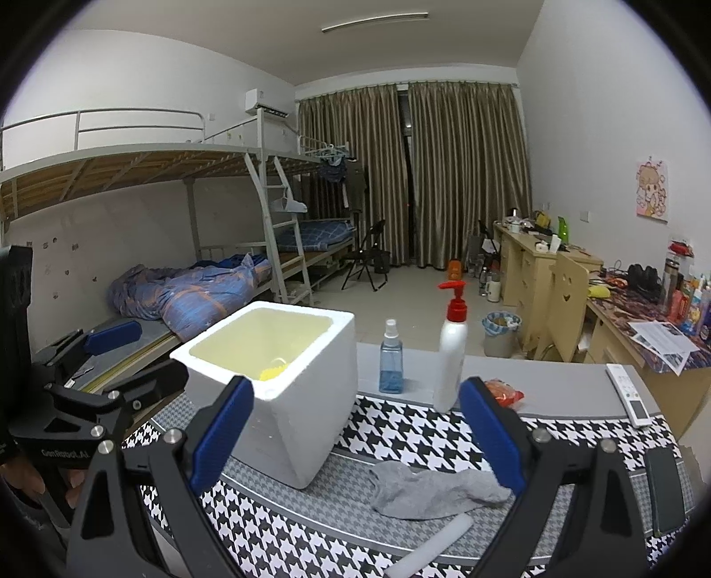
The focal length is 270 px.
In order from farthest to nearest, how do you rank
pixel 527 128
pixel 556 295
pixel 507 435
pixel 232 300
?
pixel 527 128
pixel 232 300
pixel 556 295
pixel 507 435

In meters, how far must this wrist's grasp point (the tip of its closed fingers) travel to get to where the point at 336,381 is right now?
0.20

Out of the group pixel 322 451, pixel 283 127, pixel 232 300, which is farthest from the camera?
pixel 283 127

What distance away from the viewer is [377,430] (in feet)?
1.19

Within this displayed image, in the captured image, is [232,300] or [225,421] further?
[232,300]

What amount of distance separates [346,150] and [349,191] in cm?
67.2

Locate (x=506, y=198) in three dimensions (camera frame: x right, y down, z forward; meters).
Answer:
(2.025, -1.394, 3.067)

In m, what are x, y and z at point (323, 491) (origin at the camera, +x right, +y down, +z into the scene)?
(-0.039, 0.227, 0.269)

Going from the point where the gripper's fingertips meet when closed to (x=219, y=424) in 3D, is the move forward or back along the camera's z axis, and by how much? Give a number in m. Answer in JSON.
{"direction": "back", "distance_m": 0.050}

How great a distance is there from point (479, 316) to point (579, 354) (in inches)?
59.85

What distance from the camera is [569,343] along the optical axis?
87.0 cm

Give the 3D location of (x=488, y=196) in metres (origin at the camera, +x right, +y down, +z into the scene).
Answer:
(1.772, -1.428, 3.151)

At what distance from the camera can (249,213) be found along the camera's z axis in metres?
3.04

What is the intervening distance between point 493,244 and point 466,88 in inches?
89.46

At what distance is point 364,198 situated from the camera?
3682 mm

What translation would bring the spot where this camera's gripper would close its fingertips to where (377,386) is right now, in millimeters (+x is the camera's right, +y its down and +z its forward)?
(37, 108, 328)

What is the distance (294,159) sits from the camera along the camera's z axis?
90.88 inches

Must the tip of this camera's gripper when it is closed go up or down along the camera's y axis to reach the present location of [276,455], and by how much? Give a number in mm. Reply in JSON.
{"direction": "down", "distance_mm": 123}

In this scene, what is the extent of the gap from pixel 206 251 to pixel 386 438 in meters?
2.70

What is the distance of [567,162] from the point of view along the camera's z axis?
1651 millimetres

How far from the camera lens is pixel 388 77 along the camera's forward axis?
2898 millimetres

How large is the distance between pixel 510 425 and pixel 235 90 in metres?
3.78

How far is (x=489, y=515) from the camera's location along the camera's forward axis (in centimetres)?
20.9

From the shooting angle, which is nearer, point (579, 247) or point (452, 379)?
point (452, 379)

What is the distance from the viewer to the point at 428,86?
2.78 m

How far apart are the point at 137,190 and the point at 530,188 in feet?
14.41

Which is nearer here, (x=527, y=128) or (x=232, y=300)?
(x=232, y=300)
